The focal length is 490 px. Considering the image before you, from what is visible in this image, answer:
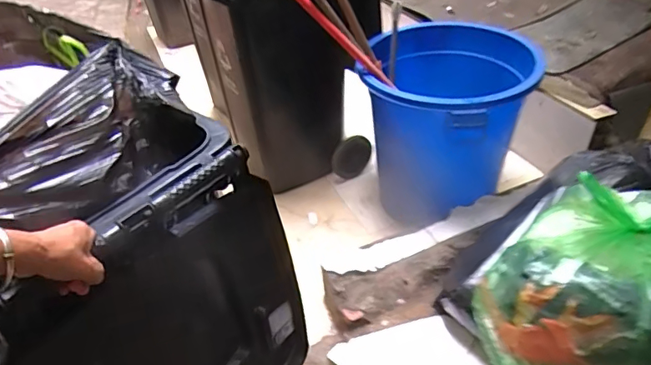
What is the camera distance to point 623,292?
83.9 cm

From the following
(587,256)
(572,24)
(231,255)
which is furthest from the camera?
(572,24)

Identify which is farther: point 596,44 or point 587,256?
point 596,44

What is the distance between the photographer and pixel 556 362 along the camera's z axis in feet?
2.964

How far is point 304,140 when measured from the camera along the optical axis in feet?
6.144

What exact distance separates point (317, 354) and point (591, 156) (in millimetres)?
923

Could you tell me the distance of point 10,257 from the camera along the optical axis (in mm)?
440

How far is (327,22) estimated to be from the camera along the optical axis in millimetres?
1316

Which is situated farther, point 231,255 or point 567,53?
point 567,53

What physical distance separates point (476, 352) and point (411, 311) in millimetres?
193

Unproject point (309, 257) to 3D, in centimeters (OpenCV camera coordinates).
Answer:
(-5.6, 25.2, 166.5)

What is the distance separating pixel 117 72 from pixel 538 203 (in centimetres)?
103.0

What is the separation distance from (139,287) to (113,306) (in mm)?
40

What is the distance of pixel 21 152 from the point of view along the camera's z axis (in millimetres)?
592

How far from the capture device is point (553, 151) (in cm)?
172.3

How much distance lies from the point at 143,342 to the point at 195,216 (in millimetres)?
211

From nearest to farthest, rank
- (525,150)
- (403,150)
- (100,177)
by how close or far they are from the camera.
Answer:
1. (100,177)
2. (403,150)
3. (525,150)

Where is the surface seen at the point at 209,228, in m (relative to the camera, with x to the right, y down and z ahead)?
(-0.164, 0.065, 0.693)

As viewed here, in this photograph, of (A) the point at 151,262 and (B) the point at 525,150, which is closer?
(A) the point at 151,262

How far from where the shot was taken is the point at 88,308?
605 millimetres

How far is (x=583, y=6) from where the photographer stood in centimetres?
211.2

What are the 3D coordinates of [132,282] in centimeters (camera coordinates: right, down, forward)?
(-25.5, 13.1, 64.4)

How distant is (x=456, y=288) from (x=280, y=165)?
2.932ft
